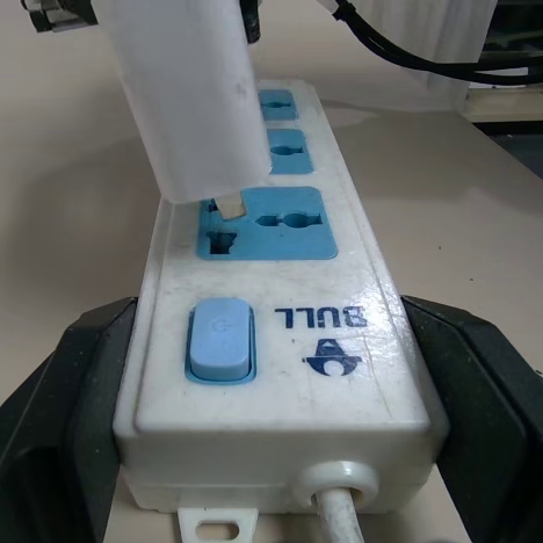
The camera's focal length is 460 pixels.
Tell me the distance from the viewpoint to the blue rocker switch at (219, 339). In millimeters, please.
84 millimeters
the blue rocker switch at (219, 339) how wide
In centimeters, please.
1.2 centimeters
